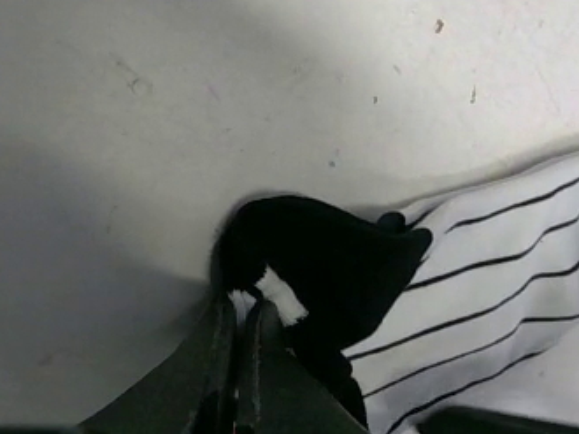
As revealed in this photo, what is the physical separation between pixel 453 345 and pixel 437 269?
3.5 centimetres

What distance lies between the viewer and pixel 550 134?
0.208 meters

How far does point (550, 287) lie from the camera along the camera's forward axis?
0.768 feet

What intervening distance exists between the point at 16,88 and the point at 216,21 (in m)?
0.037

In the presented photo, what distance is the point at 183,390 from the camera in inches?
3.60

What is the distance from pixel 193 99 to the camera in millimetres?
126

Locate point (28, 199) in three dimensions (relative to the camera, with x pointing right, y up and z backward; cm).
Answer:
(-4.4, 0.3, -11.4)

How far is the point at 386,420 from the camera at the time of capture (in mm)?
208

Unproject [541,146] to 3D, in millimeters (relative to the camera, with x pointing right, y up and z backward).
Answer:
(76, 21, -208)

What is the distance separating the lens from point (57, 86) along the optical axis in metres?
0.109

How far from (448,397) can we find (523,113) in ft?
0.313

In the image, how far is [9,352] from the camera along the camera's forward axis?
0.123m

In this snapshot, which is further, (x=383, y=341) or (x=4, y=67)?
(x=383, y=341)

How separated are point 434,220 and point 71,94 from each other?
0.103 metres

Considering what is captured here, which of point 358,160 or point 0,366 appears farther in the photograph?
point 358,160

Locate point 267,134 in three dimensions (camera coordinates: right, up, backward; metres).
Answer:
(-0.004, 0.017, -0.140)

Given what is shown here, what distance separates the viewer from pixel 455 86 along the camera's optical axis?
17.1cm

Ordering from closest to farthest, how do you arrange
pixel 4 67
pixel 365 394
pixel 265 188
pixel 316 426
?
pixel 316 426 < pixel 4 67 < pixel 265 188 < pixel 365 394

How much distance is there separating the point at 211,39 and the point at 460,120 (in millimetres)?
80

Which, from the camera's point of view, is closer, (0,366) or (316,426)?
(316,426)

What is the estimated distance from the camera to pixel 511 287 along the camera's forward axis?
22.0 cm

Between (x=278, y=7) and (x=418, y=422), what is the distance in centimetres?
14.5

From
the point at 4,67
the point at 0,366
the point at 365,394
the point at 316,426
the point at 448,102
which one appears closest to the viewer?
the point at 316,426
